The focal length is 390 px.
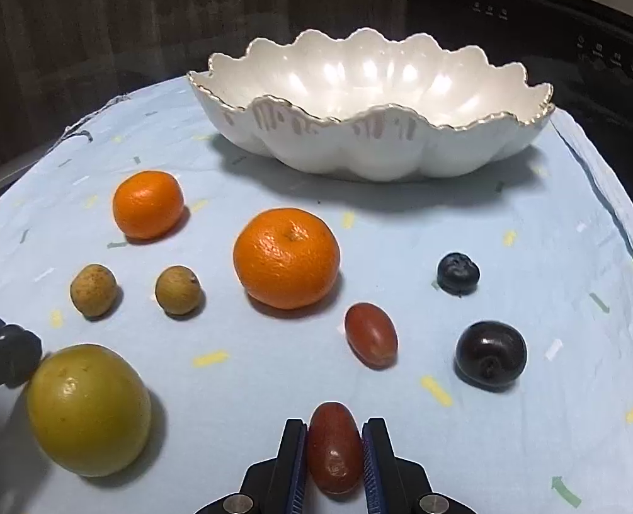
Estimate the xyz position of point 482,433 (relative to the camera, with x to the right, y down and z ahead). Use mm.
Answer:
(63, 64, 125)

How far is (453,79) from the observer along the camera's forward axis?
1.152 feet

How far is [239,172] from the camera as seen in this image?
27.6cm

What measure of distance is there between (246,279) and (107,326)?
78 mm

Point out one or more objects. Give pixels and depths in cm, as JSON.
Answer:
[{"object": "oblong red fruit", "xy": [334, 449], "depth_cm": 10.3}, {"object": "white scalloped bowl", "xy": [380, 109], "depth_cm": 17.7}, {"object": "blueberry", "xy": [458, 273], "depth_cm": 17.6}, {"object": "large yellow-green fruit", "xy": [90, 408], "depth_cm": 10.0}]

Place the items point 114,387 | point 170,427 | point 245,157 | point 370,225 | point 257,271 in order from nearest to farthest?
point 114,387
point 170,427
point 257,271
point 370,225
point 245,157

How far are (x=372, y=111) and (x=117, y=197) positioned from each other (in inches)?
5.99

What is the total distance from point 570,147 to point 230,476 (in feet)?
1.26

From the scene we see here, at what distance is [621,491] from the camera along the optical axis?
0.308 ft

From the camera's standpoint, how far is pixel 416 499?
6.8cm

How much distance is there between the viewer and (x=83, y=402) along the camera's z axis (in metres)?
0.10

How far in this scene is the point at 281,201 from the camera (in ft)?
0.80

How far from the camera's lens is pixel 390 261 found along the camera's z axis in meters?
0.20

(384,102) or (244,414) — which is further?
(384,102)

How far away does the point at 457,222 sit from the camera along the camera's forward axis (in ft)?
0.73

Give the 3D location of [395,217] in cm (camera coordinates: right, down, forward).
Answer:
(4.7, -2.5, 22.9)

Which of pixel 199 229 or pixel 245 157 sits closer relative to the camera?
pixel 199 229

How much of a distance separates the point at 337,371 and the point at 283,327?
1.30 inches
